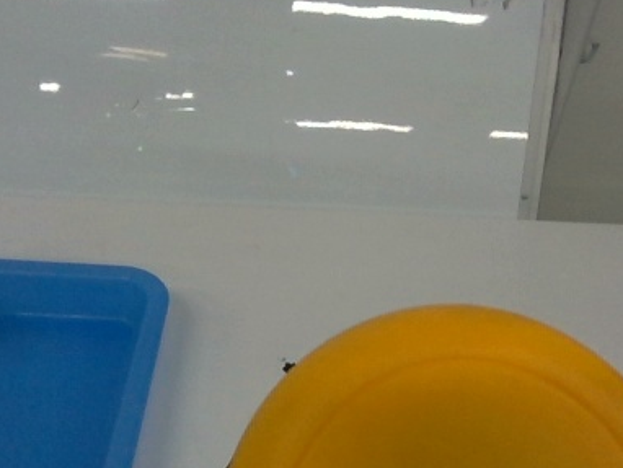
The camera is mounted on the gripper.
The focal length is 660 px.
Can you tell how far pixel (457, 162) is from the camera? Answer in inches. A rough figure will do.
24 in

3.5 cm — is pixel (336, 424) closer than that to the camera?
no

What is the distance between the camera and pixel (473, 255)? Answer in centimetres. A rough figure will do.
55 cm

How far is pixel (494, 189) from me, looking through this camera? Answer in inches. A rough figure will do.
24 in

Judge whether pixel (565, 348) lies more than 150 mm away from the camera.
no

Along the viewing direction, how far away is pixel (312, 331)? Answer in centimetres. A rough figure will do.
45 cm

